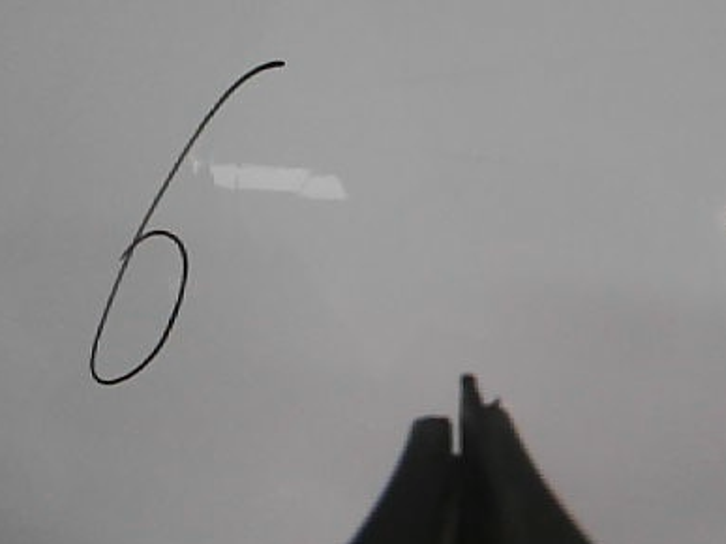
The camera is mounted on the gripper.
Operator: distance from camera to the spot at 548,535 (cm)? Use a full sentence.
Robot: From the lens, the spot at 548,535 is about 8.3 centimeters away.
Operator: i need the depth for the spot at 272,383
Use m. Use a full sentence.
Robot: The spot at 272,383 is at a depth of 0.421 meters.
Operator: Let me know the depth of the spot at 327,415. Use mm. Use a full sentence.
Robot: The spot at 327,415 lies at roughly 407 millimeters from the camera.
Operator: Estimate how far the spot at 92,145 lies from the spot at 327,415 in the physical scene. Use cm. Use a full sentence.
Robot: Going straight from the spot at 327,415 to the spot at 92,145 covers 18.6 centimeters.
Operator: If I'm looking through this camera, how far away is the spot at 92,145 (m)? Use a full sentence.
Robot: The spot at 92,145 has a depth from the camera of 0.475 meters.
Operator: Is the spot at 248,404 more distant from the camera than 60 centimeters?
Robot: no
